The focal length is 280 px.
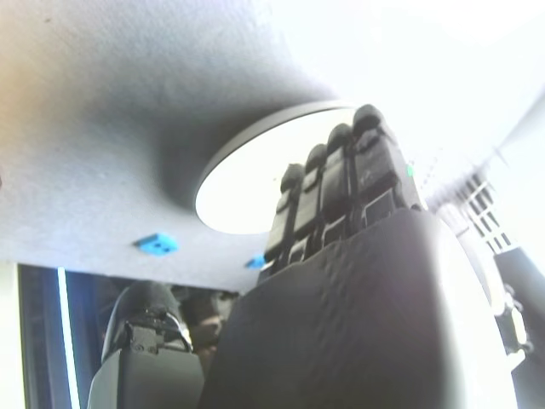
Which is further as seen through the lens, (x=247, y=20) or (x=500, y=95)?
(x=500, y=95)

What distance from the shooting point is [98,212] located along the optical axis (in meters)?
0.232

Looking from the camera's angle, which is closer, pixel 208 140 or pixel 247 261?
pixel 208 140

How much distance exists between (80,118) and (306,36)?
5.36 inches

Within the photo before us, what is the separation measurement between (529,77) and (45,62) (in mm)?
457

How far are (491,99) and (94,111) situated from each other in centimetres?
40.5

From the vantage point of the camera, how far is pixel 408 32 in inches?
7.64

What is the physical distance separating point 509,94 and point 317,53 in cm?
30.6

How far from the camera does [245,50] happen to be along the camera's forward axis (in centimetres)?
15.8

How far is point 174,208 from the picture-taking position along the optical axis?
0.273 m

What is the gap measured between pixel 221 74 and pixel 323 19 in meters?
0.066

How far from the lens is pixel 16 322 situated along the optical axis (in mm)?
414

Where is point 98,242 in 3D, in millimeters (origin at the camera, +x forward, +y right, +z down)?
(273, -189, 24)

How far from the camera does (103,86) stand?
0.143 metres

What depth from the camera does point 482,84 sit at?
0.975 feet

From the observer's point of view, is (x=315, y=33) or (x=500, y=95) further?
(x=500, y=95)

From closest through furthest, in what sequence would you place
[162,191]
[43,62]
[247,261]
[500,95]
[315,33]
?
[43,62] → [315,33] → [162,191] → [500,95] → [247,261]

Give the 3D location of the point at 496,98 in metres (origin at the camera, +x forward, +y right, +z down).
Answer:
(0.340, 0.252, -0.146)

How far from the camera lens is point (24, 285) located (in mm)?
450

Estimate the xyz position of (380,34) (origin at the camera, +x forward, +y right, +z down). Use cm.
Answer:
(18.6, 5.9, -12.2)

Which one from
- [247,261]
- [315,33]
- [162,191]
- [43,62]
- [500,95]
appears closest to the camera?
[43,62]

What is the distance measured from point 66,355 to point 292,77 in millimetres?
556

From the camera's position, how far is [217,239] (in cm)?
38.4
